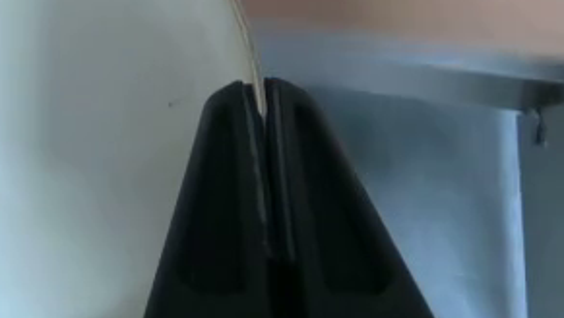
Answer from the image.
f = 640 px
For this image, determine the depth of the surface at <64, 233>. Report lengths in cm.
~17.0 cm
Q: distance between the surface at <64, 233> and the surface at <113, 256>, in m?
~0.016 m
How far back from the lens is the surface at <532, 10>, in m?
~0.199 m
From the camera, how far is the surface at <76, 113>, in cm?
~16.9 cm
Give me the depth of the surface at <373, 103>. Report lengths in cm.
~96.0 cm
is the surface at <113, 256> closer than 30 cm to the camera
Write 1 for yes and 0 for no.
1
